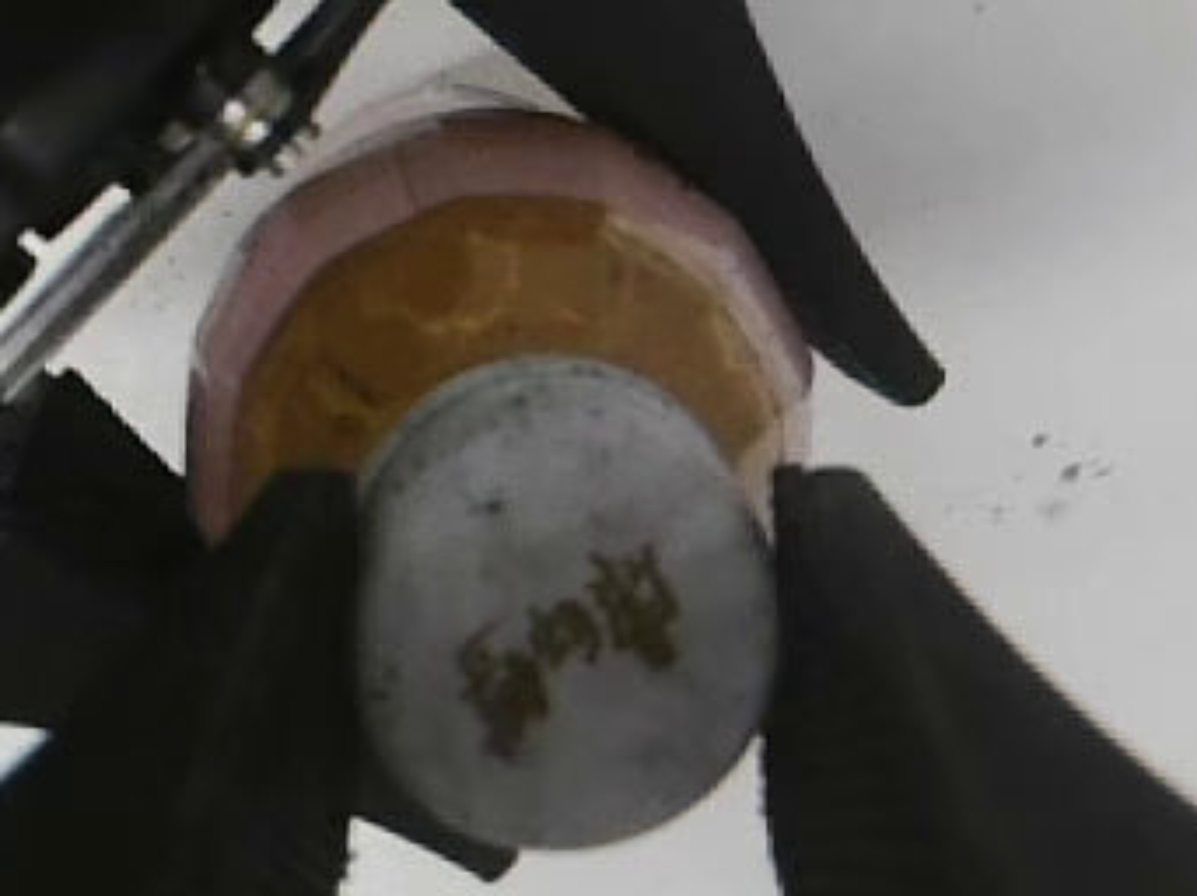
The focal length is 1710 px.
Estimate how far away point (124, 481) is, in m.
0.17
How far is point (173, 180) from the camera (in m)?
0.17
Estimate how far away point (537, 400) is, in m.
0.11
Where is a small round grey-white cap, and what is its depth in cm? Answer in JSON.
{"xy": [565, 561], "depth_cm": 10.8}
